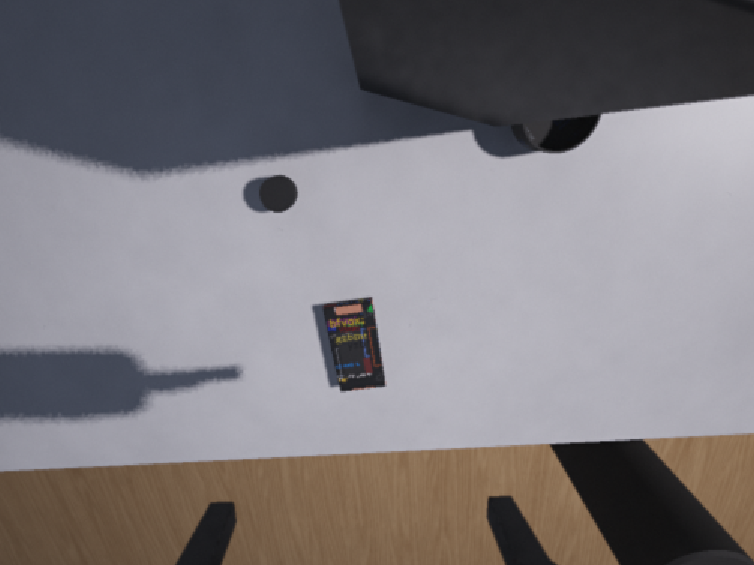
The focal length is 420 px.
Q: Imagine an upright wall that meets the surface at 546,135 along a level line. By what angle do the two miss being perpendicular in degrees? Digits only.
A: 0
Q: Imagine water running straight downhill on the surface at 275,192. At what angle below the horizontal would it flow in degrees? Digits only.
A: 0
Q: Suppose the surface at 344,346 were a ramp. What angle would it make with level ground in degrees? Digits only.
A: 0
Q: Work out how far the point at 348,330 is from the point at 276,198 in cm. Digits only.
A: 8.9
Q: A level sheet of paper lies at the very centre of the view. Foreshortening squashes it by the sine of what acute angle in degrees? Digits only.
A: 72
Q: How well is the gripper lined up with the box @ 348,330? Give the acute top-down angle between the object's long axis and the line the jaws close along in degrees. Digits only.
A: 82
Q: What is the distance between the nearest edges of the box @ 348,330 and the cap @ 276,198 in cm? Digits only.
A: 6.1
